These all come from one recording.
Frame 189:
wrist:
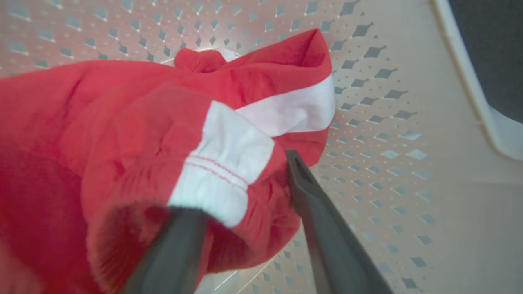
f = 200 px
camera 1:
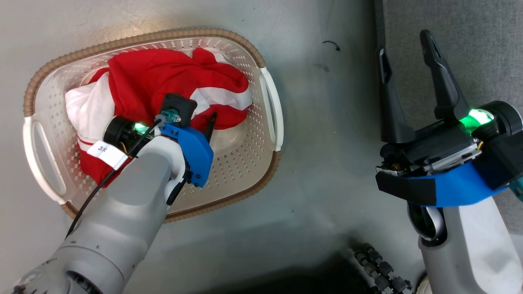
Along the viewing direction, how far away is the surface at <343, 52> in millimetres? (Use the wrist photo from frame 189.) 105 mm
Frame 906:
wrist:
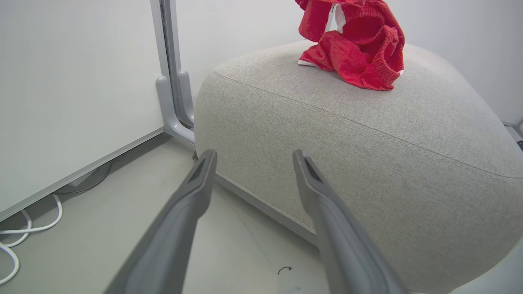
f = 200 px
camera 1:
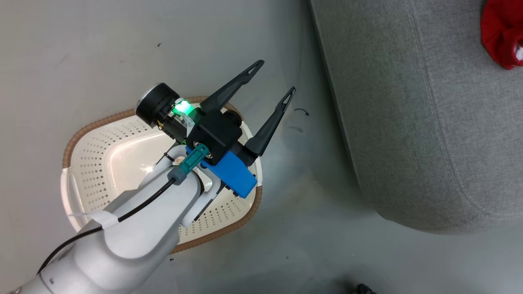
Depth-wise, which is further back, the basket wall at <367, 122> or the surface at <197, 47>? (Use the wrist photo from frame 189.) The surface at <197, 47>
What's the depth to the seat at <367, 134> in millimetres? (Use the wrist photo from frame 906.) 261 mm
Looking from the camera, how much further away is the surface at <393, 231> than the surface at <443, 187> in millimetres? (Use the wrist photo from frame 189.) 23 mm
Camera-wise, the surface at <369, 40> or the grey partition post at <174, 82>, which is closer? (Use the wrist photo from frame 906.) The surface at <369, 40>
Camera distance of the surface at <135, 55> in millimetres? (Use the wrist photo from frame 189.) 135 mm
